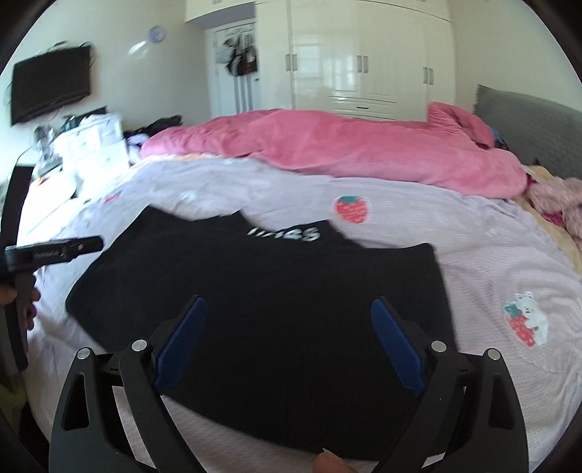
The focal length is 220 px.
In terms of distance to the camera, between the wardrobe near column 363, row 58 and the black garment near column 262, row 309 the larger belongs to the wardrobe.
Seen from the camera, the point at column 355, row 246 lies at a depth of 0.268m.
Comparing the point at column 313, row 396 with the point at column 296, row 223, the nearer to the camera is the point at column 313, row 396.
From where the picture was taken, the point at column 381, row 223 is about 0.319m away.
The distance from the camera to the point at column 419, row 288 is 0.195m.
